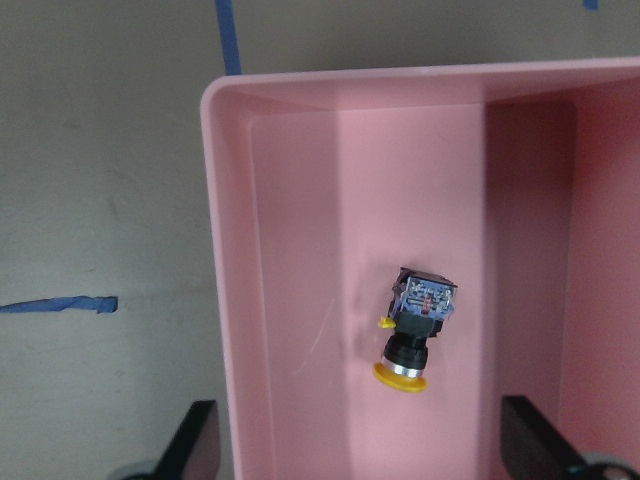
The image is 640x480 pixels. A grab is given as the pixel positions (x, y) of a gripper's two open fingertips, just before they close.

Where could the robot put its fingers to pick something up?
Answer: [[362, 309], [445, 331]]

